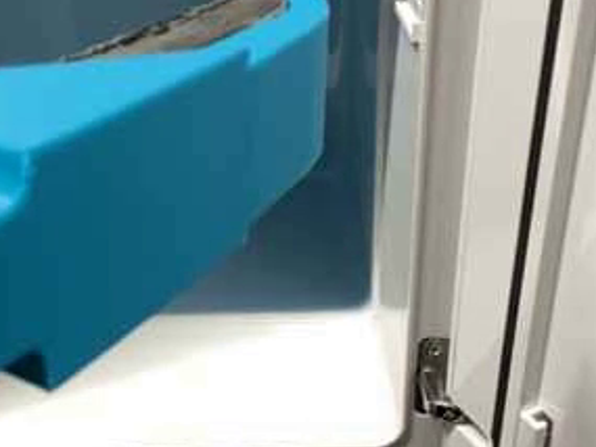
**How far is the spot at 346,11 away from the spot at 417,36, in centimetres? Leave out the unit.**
19.9

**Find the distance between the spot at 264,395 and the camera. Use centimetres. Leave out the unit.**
37.1

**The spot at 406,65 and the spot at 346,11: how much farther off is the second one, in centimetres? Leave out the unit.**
16.9

